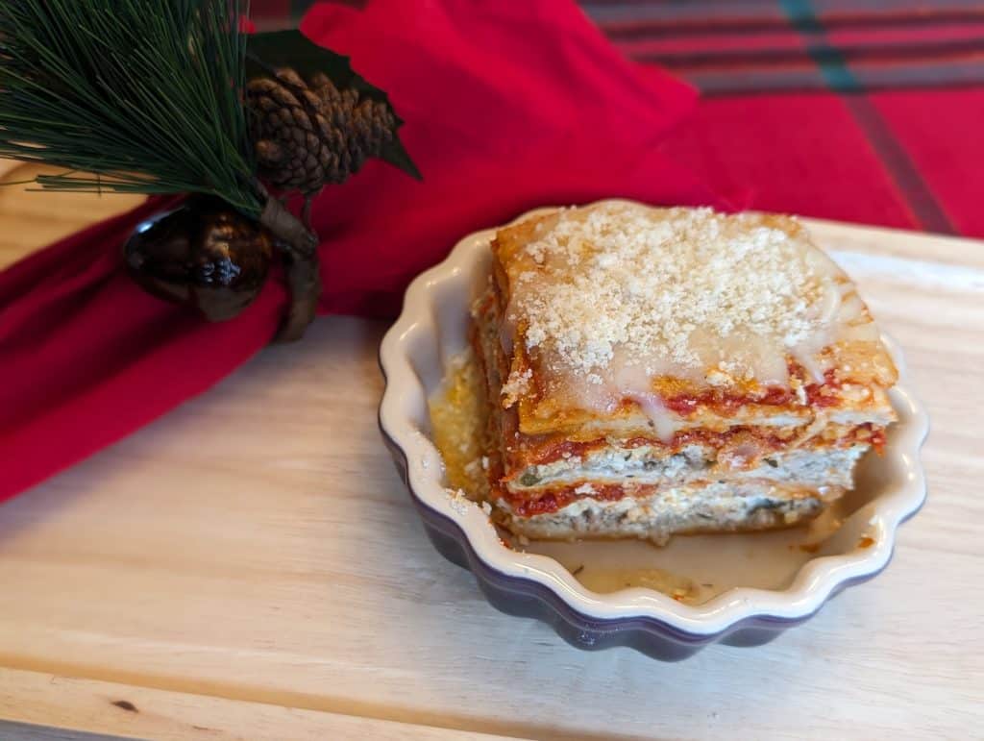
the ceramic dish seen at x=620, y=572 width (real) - 12.5 cm
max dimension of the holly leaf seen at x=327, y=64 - 5.6 cm
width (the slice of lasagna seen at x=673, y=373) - 8.2 cm
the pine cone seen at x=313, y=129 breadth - 3.0 cm
